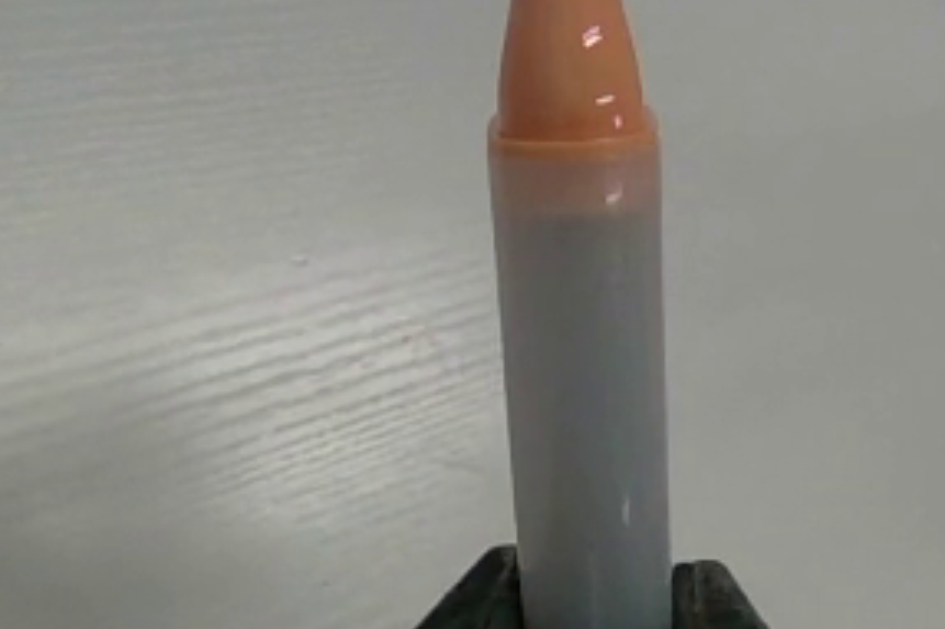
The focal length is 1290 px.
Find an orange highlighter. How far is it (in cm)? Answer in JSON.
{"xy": [571, 139], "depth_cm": 10.0}
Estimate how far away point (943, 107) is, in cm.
41.6
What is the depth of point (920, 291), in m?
0.376
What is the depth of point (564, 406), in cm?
10.7
